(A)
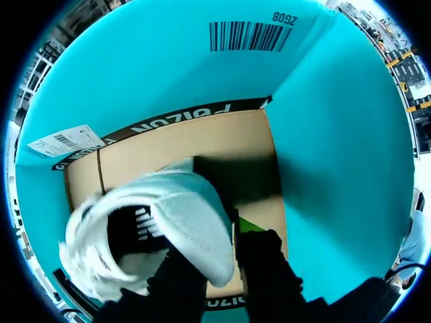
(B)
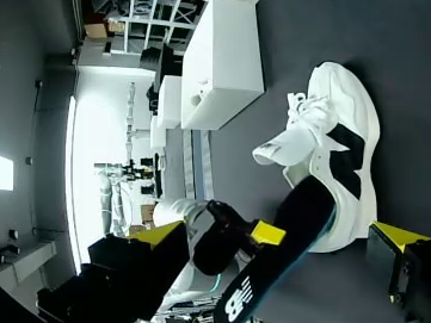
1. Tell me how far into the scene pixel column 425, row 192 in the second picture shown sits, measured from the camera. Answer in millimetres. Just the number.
230
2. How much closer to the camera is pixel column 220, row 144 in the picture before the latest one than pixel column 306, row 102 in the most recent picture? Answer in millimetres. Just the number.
179
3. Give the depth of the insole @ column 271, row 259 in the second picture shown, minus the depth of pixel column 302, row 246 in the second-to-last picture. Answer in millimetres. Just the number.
159
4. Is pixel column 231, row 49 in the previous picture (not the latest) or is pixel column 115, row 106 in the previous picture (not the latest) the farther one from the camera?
pixel column 115, row 106 in the previous picture (not the latest)
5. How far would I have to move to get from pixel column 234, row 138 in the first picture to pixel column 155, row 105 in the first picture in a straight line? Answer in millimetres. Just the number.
94
